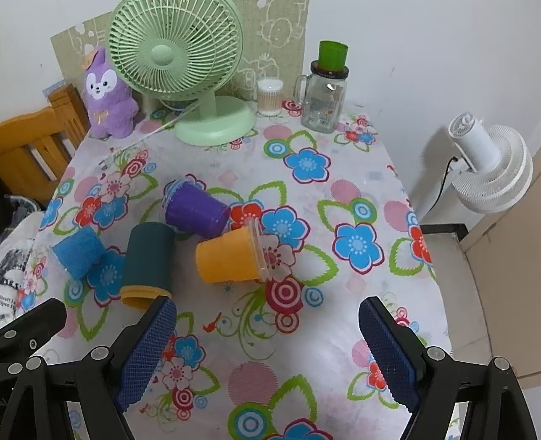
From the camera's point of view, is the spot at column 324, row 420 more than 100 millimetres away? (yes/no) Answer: yes
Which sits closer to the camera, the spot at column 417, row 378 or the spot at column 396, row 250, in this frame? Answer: the spot at column 417, row 378
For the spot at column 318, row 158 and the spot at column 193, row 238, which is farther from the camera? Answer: the spot at column 318, row 158
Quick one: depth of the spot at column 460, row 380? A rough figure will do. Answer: 53 millimetres
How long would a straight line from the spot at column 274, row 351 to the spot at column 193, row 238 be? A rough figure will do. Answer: 194 millimetres
